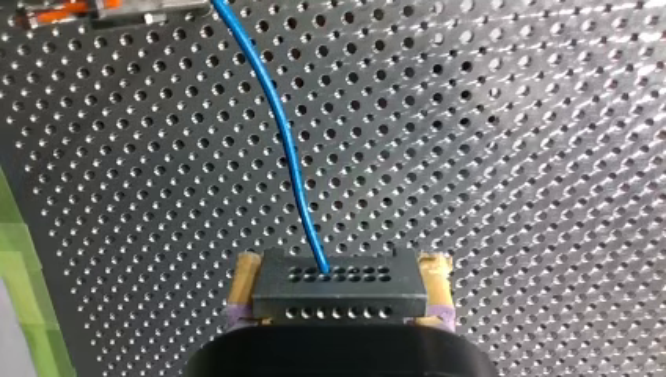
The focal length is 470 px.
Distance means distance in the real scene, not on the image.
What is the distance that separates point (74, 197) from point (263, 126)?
17.8cm

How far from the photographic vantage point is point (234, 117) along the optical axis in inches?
14.14

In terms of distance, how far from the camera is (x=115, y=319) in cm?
44.9

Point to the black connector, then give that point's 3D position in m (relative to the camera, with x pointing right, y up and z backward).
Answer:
[338, 292], at (0.001, -0.020, -0.105)

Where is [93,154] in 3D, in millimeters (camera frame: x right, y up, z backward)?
(-193, 38, -380)

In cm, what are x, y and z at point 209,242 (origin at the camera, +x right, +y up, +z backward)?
(-10.8, -3.5, -40.7)

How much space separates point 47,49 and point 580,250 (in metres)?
0.440

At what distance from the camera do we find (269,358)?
76mm

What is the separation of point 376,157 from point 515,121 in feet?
0.345

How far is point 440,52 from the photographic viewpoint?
1.085ft

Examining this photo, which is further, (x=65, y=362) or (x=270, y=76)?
(x=65, y=362)

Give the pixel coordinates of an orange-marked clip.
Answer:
(74, 11)

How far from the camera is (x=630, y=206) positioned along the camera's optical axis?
368mm

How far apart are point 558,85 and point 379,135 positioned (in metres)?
0.130

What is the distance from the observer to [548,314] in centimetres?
41.4

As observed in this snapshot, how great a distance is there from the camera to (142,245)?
412 mm

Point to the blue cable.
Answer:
[288,142]

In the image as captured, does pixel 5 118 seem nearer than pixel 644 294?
Yes

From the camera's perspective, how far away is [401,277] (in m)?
0.110

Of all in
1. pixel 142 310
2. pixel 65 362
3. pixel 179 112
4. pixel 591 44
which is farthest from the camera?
pixel 65 362
